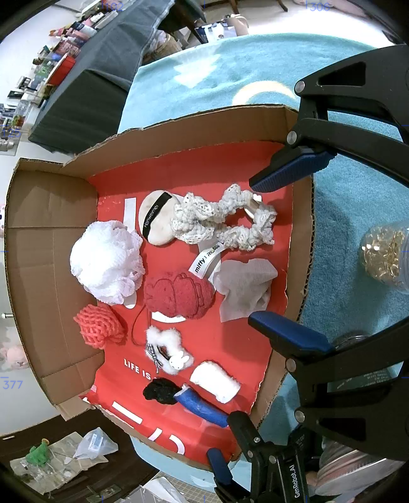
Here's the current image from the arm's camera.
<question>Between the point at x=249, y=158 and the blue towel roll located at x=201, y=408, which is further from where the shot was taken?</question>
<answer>The blue towel roll located at x=201, y=408</answer>
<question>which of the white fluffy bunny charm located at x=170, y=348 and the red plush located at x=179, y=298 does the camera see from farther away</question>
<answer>The white fluffy bunny charm</answer>
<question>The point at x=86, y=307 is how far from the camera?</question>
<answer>0.221 m</answer>
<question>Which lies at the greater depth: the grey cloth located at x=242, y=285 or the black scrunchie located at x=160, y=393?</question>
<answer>The black scrunchie</answer>
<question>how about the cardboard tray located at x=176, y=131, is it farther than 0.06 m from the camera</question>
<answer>Yes</answer>
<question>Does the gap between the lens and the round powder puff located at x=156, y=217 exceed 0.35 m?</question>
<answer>No</answer>
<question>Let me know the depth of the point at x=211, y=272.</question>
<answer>0.159 m</answer>
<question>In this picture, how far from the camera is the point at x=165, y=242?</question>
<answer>0.183 m</answer>
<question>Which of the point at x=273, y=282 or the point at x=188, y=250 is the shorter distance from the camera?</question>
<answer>The point at x=273, y=282</answer>
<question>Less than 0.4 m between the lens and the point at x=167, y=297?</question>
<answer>Yes</answer>
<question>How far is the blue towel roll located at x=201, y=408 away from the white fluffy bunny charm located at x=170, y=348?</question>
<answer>0.086 m</answer>
